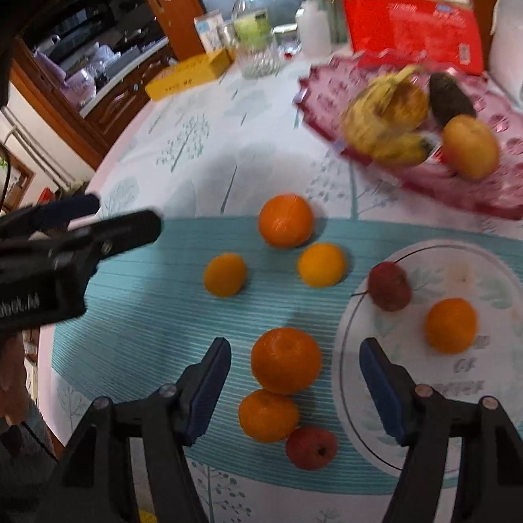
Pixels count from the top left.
If the round white plate seen at (500, 300) is the target, which direction of camera turn would worsen the aim, right or left? Left.
If you convert top-origin pixel y to y-up coordinates using y' = height - y, which has the larger y', the red fruit seen at (310, 447) or the orange seen at (286, 356)? The orange.
Should the camera swing right or left to carry the round white plate seen at (500, 300) away from the centre of the view? Left.
Tearing strips off a print of this image starting at its bottom, which of the red fruit seen at (310, 447) or the orange seen at (286, 356) is torn away first? The red fruit.
